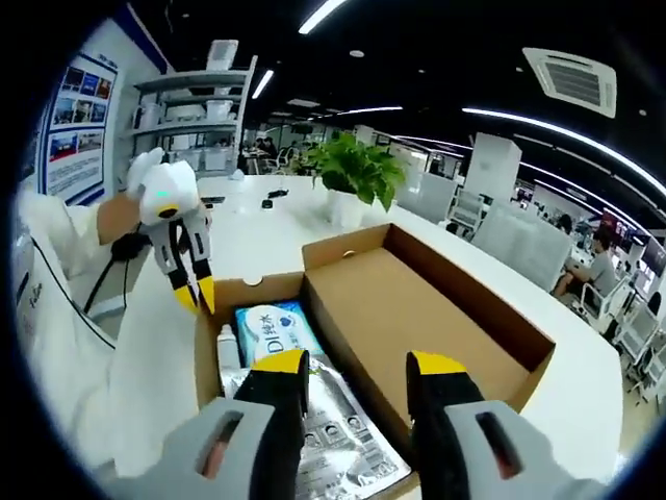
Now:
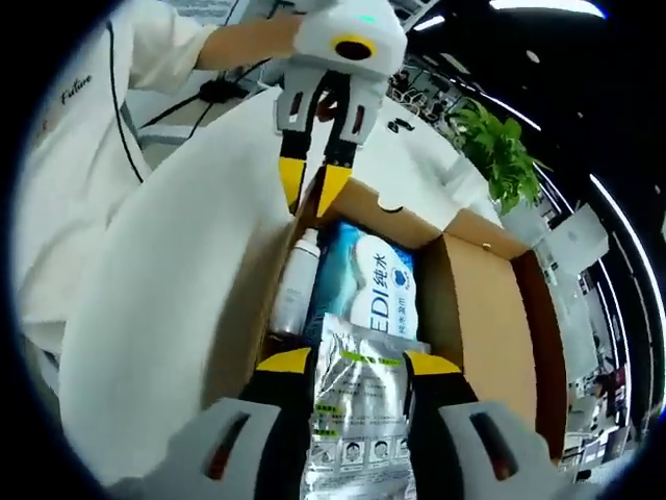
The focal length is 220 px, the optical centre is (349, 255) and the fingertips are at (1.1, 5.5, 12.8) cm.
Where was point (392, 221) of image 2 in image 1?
[264, 288]
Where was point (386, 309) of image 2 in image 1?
[280, 346]
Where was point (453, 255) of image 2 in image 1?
[317, 282]
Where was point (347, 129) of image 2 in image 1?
[196, 253]
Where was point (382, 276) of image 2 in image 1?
[270, 327]
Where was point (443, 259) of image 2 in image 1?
[312, 290]
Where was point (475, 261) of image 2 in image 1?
[343, 272]
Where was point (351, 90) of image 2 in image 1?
[186, 226]
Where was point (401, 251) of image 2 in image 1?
[286, 303]
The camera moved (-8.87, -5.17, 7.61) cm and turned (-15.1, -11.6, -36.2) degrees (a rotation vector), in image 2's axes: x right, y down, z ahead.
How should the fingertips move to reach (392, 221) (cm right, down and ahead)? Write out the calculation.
Same point in image 1: (264, 288)
Lens distortion: too large to triangulate
Depth ≈ 22.7 cm
Right of the camera ≈ 4.6 cm
Down from the camera ≈ -3.6 cm
From the fingertips = (right, down, depth) - fingertips = (4.6, -3.6, 22.7) - (1.1, 5.5, 12.8) = (3.5, -9.1, 9.9) cm
Between the fingers? no
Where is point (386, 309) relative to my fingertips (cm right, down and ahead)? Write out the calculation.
Same point in image 1: (280, 346)
Lens distortion: too large to triangulate
Depth ≈ 17.3 cm
Right of the camera ≈ 3.0 cm
Down from the camera ≈ 4.5 cm
From the fingertips = (right, down, depth) - fingertips = (3.0, 4.5, 17.3) - (1.1, 5.5, 12.8) = (1.9, -1.0, 4.5) cm
Between the fingers? no
